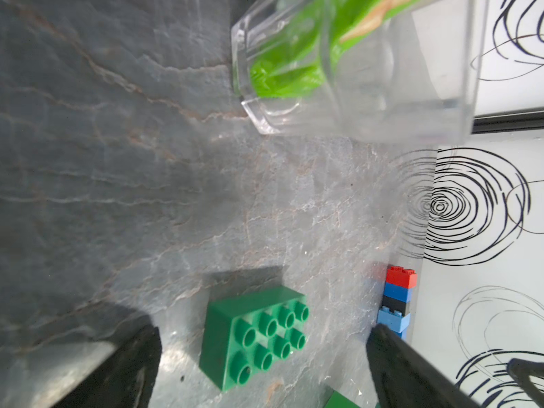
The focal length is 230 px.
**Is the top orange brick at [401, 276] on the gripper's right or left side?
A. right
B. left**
A.

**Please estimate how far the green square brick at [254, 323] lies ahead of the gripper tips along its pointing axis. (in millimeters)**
15 mm

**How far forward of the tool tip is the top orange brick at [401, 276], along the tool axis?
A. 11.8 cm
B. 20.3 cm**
B.

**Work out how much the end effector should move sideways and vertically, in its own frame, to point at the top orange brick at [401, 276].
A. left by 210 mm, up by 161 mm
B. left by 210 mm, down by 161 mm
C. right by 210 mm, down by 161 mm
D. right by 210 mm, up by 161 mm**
C.

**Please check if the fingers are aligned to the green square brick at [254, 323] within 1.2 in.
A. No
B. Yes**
B.

